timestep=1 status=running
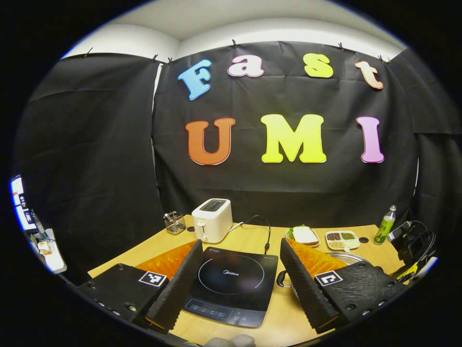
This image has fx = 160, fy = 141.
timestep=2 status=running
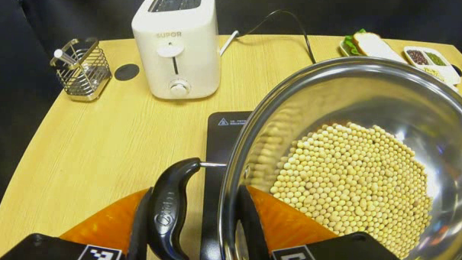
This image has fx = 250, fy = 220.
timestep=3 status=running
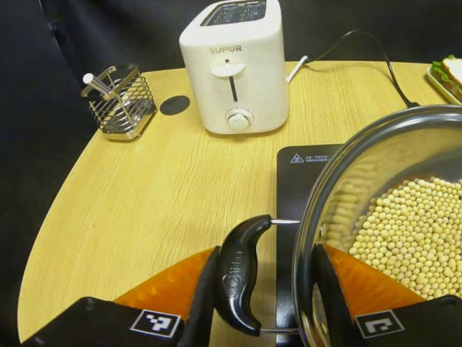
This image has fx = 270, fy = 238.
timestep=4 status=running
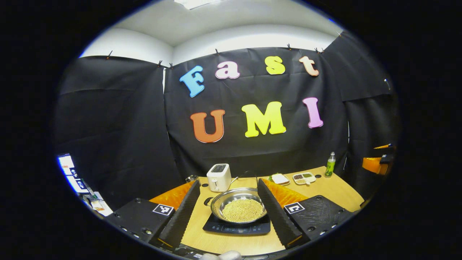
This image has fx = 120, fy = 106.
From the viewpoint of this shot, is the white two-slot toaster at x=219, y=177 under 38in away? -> yes
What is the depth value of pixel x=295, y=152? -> Pixel x=295, y=152 appears at a camera distance of 33.8in.
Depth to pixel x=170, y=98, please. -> Seen from the camera, pixel x=170, y=98 lies at a depth of 40.9in.
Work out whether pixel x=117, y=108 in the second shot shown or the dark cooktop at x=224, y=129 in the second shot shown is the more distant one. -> Comparing the dark cooktop at x=224, y=129 in the second shot shown and pixel x=117, y=108 in the second shot shown, the more distant object is pixel x=117, y=108 in the second shot shown.
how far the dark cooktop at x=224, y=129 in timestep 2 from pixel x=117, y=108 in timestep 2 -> From the dark cooktop at x=224, y=129 in timestep 2 to pixel x=117, y=108 in timestep 2 it is 8.2in.
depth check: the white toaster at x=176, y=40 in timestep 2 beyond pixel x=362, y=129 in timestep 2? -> yes
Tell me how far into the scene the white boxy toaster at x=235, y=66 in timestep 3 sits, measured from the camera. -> The estimated depth of the white boxy toaster at x=235, y=66 in timestep 3 from the camera is 10.4in.
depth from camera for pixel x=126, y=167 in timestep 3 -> Along the camera's viewing axis, pixel x=126, y=167 in timestep 3 is 14.2in out.
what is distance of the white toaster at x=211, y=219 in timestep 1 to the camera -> The white toaster at x=211, y=219 in timestep 1 has a depth from the camera of 22.8in.
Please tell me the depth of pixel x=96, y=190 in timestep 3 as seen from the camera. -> Pixel x=96, y=190 in timestep 3 has a depth from the camera of 13.4in.
